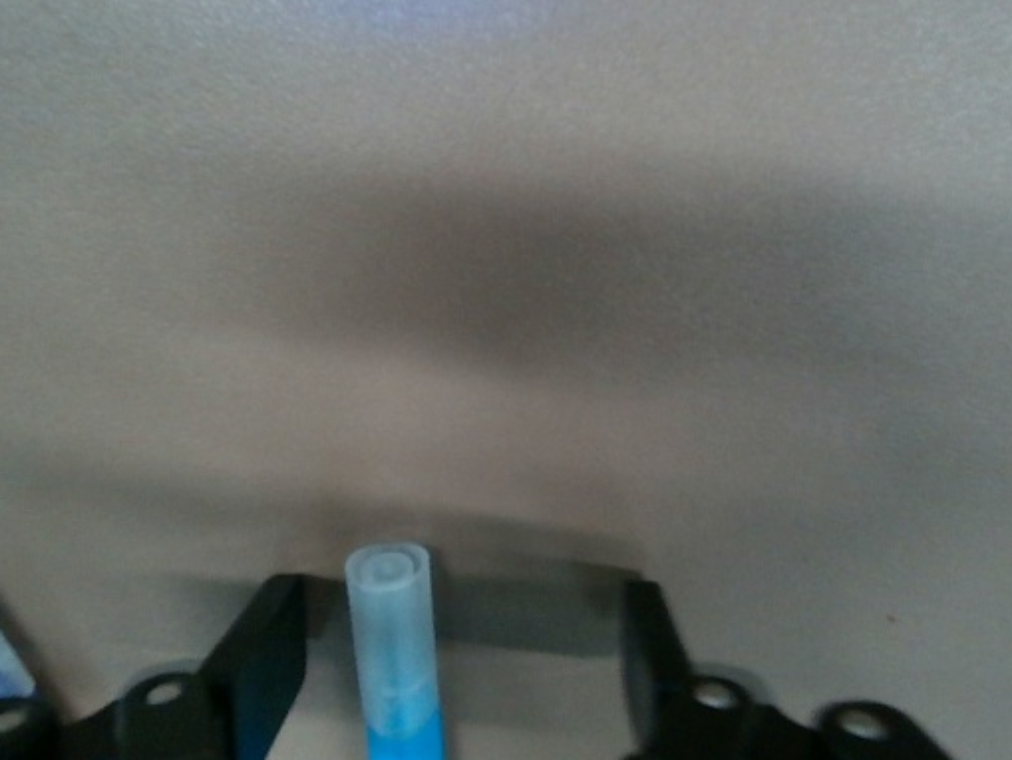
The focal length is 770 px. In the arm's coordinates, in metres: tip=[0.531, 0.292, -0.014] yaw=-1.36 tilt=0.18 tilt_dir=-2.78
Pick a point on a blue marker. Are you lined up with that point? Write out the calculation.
Blue marker: pixel (386, 573)
Going straight down, the gripper lands at: (470, 617)
Offset right in the picture ≈ -0.015 m
Offset up in the picture ≈ 0.021 m
Picture right, in the arm's axes = (cos(yaw), sin(yaw)) = (cos(-1.36), sin(-1.36)) = (0.209, -0.978)
Picture up, in the arm's axes = (-sin(yaw), cos(yaw)) = (0.978, 0.209)
Move = offset right × picture right + offset up × picture up = -0.015 × (0.209, -0.978) + 0.021 × (0.978, 0.209) = (0.017, 0.019) m
Goal = tip + move = (0.531, 0.292) + (0.017, 0.019) = (0.548, 0.311) m
Distance to move = √(0.017² + 0.019²) = 0.025 m
Lined up (within 0.02 m)? 0.025 ≥ 0.02, so no
